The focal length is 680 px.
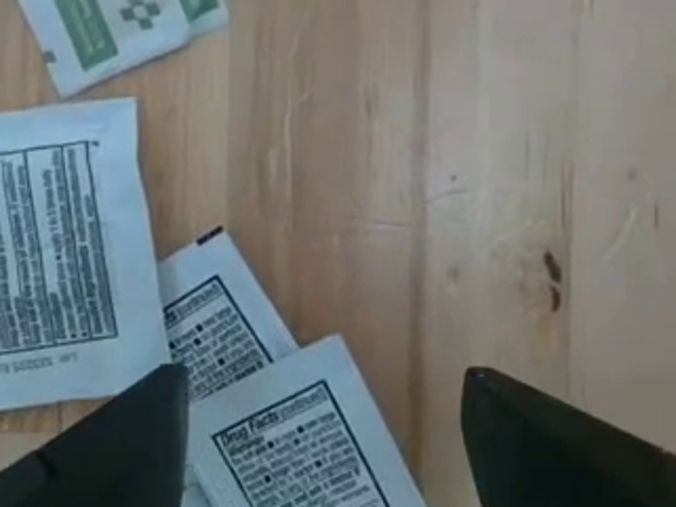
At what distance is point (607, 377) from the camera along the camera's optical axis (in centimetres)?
12.6

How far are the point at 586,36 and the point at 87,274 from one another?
0.309 ft

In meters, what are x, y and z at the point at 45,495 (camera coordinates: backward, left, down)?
(-0.062, 0.028, 0.023)

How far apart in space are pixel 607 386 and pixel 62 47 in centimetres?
11.1

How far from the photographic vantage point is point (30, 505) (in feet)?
0.196

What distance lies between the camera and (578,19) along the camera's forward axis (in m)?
0.124

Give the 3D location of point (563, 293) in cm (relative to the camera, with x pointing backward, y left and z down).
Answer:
(-12.4, -3.9, 0.7)

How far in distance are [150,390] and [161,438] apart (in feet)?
0.035

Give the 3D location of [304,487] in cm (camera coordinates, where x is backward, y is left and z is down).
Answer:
(-11.5, 0.6, 4.0)

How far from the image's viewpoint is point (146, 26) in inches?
4.43

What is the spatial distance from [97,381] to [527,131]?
0.279 feet

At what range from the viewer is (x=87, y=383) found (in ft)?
0.367

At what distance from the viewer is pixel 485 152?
122 mm

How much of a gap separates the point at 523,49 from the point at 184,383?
0.080 m

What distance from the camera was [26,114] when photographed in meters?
0.111

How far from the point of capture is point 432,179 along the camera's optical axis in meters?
0.121

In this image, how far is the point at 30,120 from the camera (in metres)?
0.111
